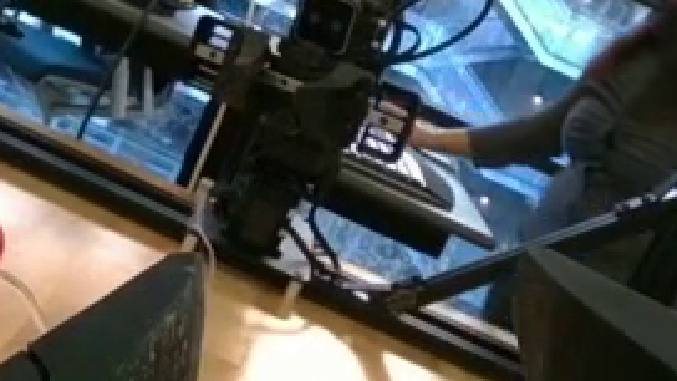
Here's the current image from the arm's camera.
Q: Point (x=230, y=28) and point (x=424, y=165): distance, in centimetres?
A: About 71.5 cm apart.
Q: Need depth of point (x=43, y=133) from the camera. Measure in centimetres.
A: It's 83.1 cm away.
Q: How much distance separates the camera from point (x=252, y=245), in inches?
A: 30.4 in.
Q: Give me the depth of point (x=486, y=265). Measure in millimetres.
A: Its depth is about 778 mm.
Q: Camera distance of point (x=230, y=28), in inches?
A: Estimated at 24.9 in.
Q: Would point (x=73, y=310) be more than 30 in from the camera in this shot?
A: no
